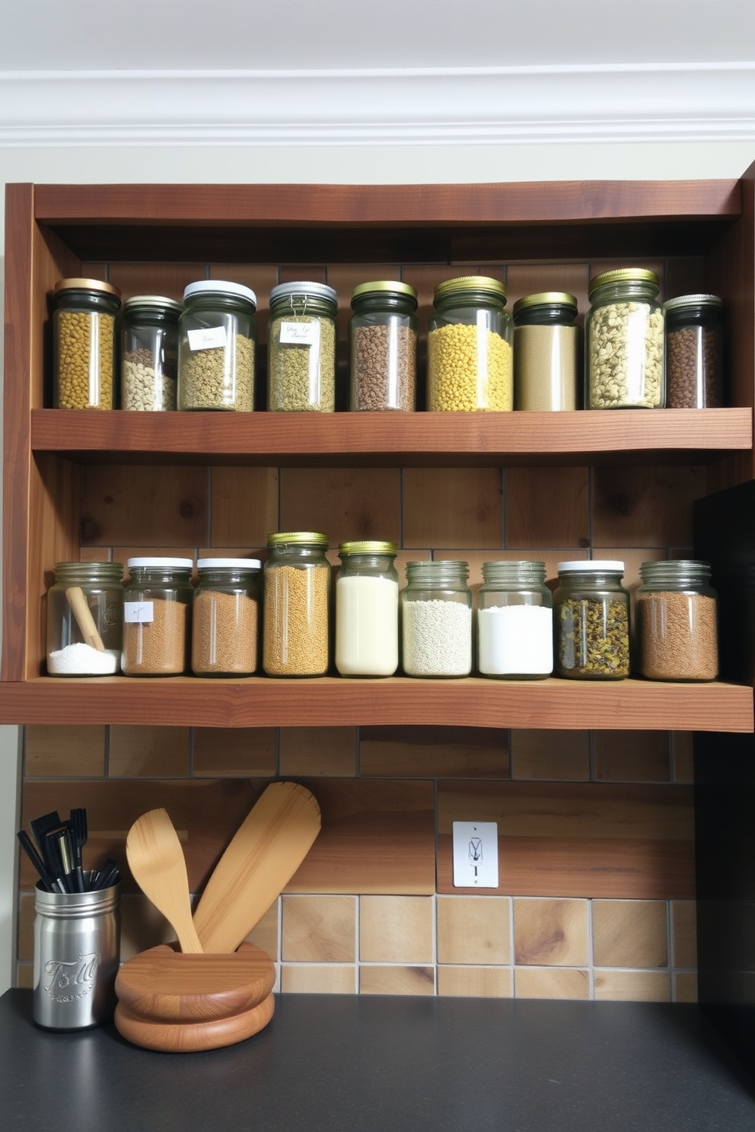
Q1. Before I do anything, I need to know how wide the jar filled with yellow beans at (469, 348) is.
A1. Maybe 0.10 meters.

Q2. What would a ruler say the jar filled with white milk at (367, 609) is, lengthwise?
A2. Maybe 0.16 meters.

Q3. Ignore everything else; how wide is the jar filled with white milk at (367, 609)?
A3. My estimate is 0.07 meters.

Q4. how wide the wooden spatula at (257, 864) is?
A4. Maybe 0.09 meters.

